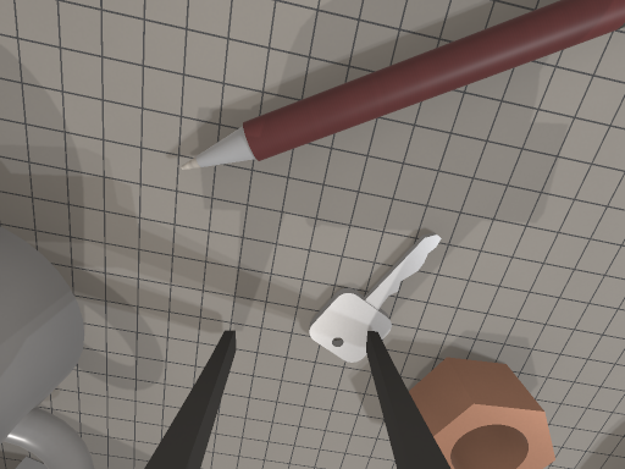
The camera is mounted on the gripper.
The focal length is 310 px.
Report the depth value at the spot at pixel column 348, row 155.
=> 9.0 cm
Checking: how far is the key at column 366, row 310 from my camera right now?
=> 10.3 cm
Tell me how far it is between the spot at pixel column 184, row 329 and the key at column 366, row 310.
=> 6.4 cm
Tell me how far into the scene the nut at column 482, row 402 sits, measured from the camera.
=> 9.5 cm
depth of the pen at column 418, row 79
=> 7.4 cm
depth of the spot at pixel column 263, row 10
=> 7.9 cm
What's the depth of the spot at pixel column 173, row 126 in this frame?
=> 8.8 cm
